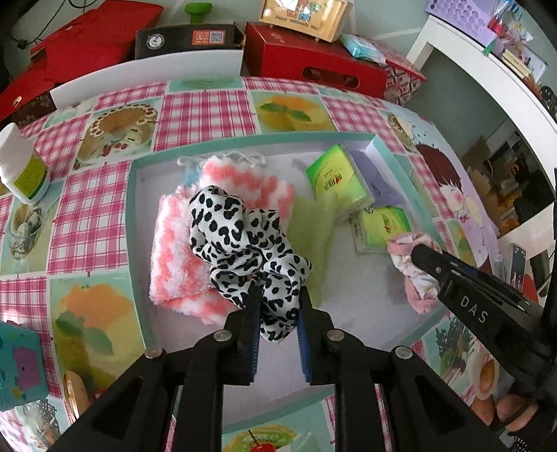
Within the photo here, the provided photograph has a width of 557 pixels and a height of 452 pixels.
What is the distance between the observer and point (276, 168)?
0.750 feet

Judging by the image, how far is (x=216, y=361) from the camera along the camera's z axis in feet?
0.196

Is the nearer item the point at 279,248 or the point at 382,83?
the point at 279,248

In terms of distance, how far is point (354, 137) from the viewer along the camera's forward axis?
256 mm

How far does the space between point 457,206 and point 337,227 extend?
25.6 cm

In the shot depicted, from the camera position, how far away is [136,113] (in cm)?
23.1

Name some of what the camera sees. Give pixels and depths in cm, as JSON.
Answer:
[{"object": "spotted scrunchie", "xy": [247, 240], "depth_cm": 10.6}, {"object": "tray", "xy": [137, 167], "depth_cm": 17.2}]

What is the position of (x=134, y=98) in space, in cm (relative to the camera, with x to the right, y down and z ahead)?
(-20.9, -19.1, 24.2)

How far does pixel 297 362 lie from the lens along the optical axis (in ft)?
0.492

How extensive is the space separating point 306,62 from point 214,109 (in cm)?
26.6

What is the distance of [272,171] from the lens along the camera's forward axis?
0.225m

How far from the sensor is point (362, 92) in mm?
456

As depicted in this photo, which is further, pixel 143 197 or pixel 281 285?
pixel 143 197

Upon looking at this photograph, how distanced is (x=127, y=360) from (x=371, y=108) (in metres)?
0.493

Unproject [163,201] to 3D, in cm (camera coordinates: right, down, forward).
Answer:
(-7.2, -1.6, 12.9)

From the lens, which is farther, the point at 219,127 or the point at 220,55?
the point at 220,55

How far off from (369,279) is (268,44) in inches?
17.35

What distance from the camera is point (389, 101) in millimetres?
571
